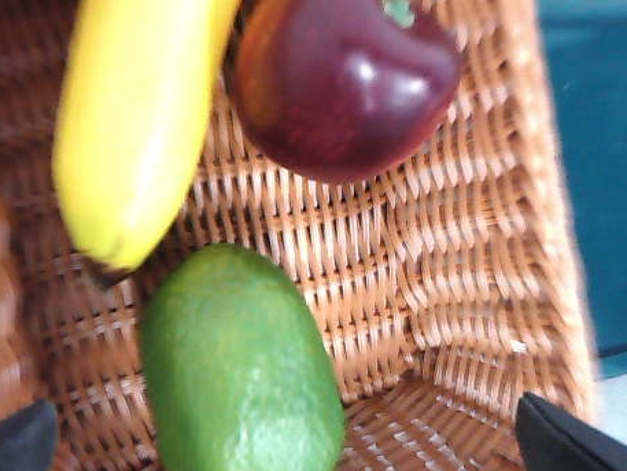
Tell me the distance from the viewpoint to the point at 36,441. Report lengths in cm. 11.0 cm.
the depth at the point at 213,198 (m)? 0.217 m.
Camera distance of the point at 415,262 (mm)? 232 mm.
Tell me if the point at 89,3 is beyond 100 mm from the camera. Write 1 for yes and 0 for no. 1
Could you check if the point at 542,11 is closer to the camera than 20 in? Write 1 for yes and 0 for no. 1
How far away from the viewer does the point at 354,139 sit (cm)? 17.9 cm.
